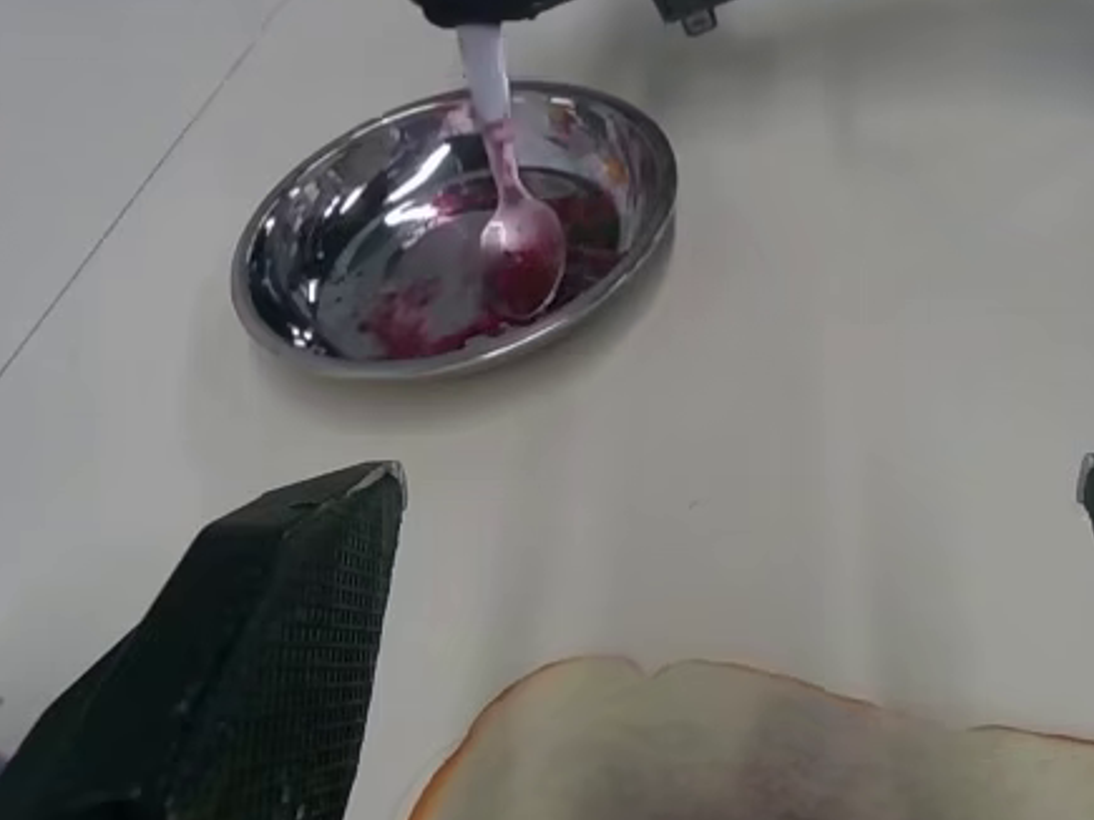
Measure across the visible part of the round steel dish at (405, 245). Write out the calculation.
Real span ~ 13.6 cm
Opposite edges: (233, 289), (675, 178)
Span in the image = sqrt((675 - 233)**2 + (289 - 178)**2) = 456 px
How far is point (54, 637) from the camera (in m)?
0.254
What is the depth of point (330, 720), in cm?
7.9
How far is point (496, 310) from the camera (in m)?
0.301
